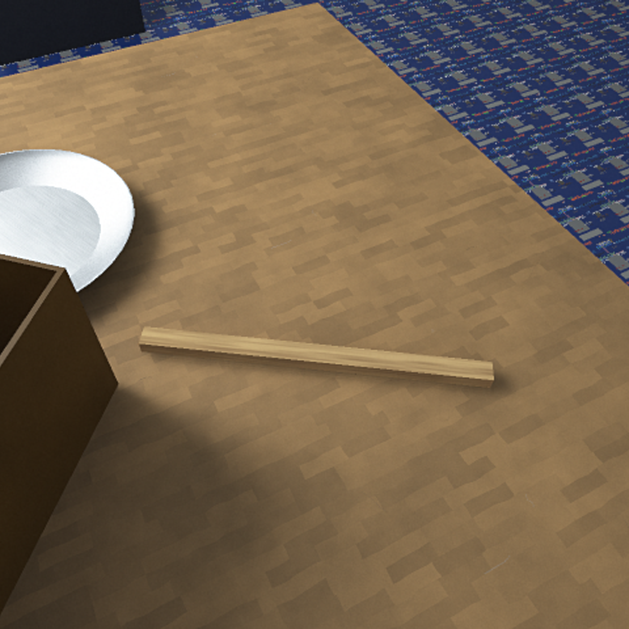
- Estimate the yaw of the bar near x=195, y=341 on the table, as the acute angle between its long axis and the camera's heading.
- 88°
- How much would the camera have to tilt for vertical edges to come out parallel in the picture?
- 53°
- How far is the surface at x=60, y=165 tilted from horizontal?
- 28°
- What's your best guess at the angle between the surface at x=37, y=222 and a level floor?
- 0°
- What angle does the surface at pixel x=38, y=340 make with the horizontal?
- 90°
